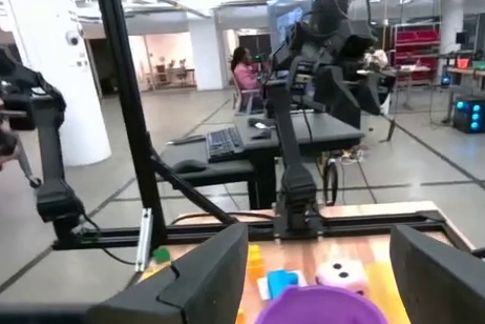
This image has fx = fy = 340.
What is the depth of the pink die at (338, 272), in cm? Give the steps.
Real size ≈ 8.9 cm
Edge pixels: (318, 267), (367, 279)
Size in pixels = √((367 - 318)² + (279 - 267)²) = 50 px
Depth = focal length × real size / size in pixels = 340 × 8.9 / 50 = 60.5 cm
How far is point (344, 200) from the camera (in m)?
3.112
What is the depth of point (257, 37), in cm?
540.3
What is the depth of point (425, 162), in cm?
395.4
